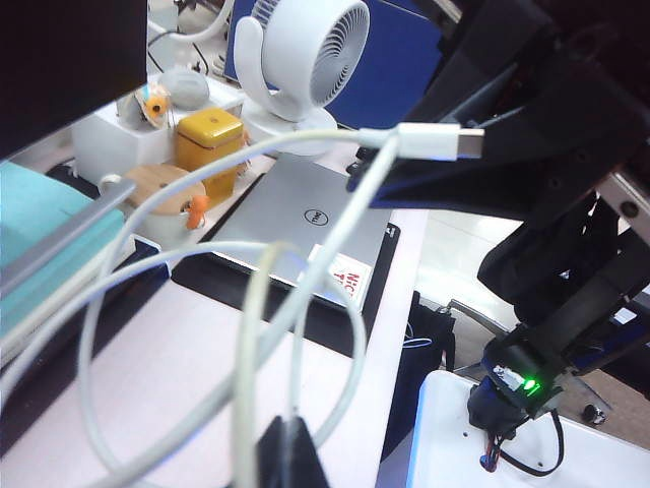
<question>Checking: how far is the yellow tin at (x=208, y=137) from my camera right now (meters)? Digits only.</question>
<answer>0.623</answer>
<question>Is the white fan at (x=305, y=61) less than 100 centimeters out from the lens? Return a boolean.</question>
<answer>true</answer>
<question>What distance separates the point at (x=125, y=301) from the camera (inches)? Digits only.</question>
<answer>20.6</answer>
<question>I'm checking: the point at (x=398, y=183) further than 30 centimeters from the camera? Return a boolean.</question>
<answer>false</answer>
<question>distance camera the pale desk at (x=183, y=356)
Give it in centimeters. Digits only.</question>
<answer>52.1</answer>
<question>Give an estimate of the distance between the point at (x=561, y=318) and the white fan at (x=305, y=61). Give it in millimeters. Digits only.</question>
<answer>513</answer>
